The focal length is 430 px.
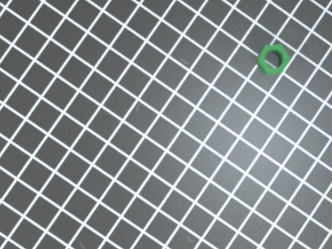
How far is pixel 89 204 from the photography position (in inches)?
5.85

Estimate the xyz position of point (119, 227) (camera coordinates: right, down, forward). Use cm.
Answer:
(-1.6, 3.5, 14.8)

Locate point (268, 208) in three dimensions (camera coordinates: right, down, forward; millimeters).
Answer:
(36, 29, 149)

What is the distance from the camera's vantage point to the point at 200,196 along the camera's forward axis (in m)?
0.149

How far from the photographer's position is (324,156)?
15.0 cm

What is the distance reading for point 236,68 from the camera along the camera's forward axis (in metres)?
0.150

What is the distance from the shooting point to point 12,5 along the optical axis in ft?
0.492

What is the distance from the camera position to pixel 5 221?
14.8 cm

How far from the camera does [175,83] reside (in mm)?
150

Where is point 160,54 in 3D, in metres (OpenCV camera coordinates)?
(-0.002, -0.024, 0.150)

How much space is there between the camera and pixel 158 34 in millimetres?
150

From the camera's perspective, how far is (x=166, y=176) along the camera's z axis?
0.149 m
